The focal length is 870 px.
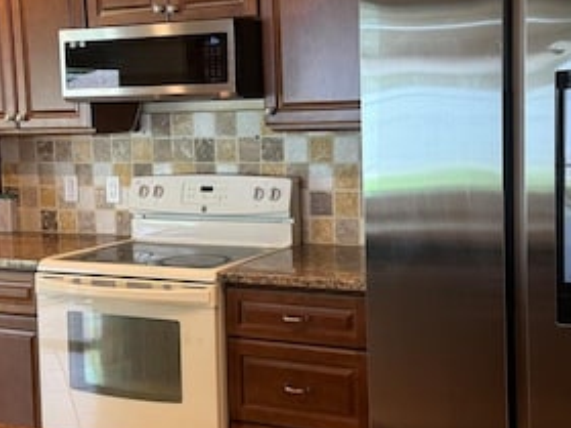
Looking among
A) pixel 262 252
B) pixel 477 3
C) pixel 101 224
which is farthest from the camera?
pixel 101 224

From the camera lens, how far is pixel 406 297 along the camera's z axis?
2538 millimetres

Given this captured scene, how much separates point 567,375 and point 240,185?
1622 mm

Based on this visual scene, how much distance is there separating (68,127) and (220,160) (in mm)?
644

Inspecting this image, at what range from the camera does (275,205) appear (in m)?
3.45

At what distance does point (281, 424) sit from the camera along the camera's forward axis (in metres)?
2.86

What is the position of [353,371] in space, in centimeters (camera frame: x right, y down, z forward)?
(21, 49, 274)

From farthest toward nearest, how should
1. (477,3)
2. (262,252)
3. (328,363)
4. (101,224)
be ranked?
(101,224), (262,252), (328,363), (477,3)

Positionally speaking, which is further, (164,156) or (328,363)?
(164,156)

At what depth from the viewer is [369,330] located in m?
2.62

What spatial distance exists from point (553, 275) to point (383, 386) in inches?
24.4

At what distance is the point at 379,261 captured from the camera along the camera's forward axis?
8.42 ft

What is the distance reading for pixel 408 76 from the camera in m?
2.45

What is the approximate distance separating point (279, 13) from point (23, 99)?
4.15 ft

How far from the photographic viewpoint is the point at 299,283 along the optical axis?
278 cm

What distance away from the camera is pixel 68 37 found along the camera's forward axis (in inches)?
135

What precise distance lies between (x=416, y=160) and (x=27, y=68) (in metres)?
1.95

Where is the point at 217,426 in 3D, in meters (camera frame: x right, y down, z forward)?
(-0.23, 0.71, 2.93)

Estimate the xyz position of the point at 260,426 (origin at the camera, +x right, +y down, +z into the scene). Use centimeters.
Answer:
(-8, 70, 290)

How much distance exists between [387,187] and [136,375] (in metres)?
1.17

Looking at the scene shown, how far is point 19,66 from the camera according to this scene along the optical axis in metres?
3.68

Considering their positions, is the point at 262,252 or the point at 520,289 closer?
the point at 520,289
